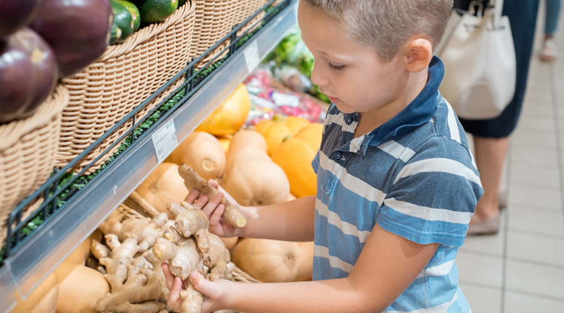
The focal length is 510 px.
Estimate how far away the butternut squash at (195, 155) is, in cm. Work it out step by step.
Edges: (176, 147), (223, 171)
Real size ~ 14.6 cm
Size in pixels = sqrt((223 - 176)**2 + (171 - 147)**2) = 53 px
Depth = focal length * real size / size in pixels = 510 * 14.6 / 53 = 140.5 cm
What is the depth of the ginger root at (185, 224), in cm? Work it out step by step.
Edges: (167, 204), (209, 244)
Real size ~ 9.4 cm
Size in pixels = sqrt((209 - 167)**2 + (244 - 204)**2) = 58 px
Depth = focal length * real size / size in pixels = 510 * 9.4 / 58 = 82.7 cm
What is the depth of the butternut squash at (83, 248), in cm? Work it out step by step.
Edges: (70, 262), (101, 231)
Real size ~ 9.4 cm
Size in pixels = sqrt((101 - 70)**2 + (262 - 231)**2) = 44 px
Depth = focal length * real size / size in pixels = 510 * 9.4 / 44 = 109.0 cm
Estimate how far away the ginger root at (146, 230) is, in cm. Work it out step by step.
Edges: (121, 222), (168, 222)
Real size ~ 10.8 cm
Size in pixels = 168 - 121 = 47 px
Depth = focal length * real size / size in pixels = 510 * 10.8 / 47 = 117.2 cm
